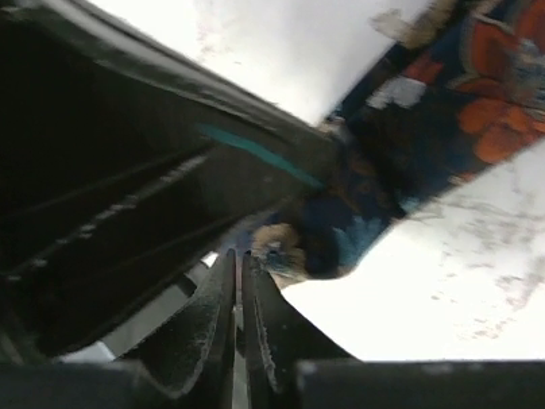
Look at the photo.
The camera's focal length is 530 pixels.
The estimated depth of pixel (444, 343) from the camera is 17 centimetres.
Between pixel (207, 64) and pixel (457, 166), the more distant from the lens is pixel (207, 64).
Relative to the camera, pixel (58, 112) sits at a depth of 8 centimetres.
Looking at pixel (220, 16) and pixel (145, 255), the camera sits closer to pixel (145, 255).
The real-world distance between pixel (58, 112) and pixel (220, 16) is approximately 11 centimetres.
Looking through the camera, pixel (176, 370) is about 7 centimetres away.
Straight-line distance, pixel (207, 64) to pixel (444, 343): 13 centimetres.
